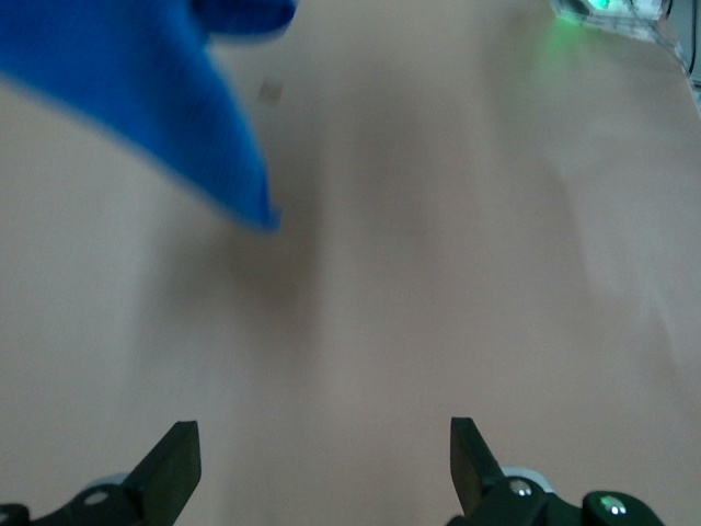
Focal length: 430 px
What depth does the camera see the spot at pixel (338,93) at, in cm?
54cm
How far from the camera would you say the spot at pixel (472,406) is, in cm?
45cm
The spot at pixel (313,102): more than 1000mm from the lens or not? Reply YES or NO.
NO
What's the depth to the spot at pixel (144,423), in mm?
364mm
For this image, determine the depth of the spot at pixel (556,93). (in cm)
65cm
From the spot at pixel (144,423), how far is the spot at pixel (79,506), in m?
0.30m
